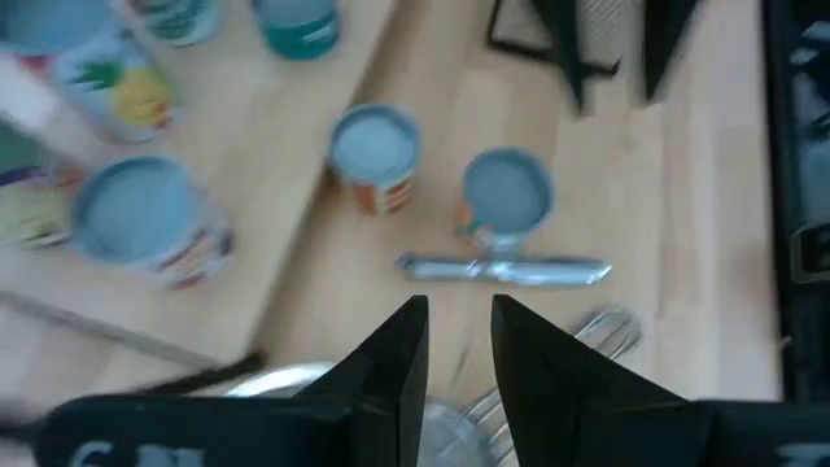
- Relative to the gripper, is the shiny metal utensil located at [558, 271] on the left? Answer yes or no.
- no
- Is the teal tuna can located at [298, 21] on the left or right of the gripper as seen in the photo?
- left
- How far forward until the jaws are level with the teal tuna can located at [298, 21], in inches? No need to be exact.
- 10 in
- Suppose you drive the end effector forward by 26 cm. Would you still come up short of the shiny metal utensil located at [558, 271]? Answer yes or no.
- no
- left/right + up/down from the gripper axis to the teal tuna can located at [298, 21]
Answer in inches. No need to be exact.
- left by 4 in and up by 4 in
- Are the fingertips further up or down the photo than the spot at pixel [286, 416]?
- up
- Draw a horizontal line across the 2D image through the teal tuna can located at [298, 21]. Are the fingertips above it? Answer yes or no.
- no
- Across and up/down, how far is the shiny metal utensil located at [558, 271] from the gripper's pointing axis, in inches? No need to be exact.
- right by 4 in and down by 3 in
